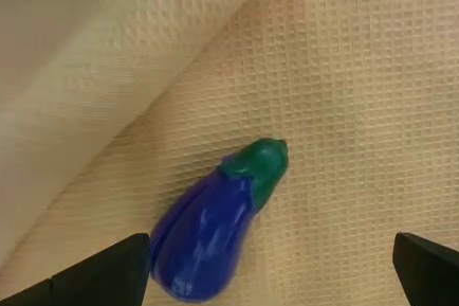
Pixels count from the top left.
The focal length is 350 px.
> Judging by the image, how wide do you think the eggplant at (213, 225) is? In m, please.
~0.029 meters
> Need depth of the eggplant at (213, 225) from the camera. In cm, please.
~12.6 centimeters
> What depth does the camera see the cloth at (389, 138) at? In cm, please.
~15.2 centimeters
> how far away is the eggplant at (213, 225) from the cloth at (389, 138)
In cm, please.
~8.7 centimeters
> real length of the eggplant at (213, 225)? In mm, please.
~65 millimeters
